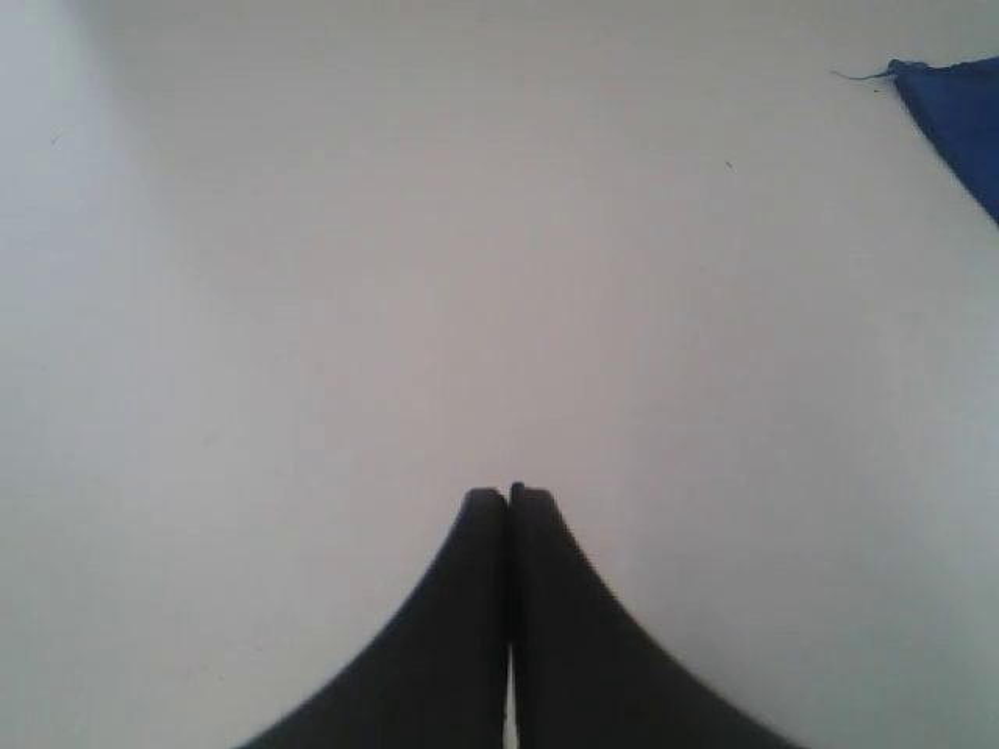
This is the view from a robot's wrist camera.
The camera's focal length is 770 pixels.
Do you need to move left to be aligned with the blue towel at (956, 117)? no
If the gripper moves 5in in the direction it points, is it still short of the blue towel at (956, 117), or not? yes
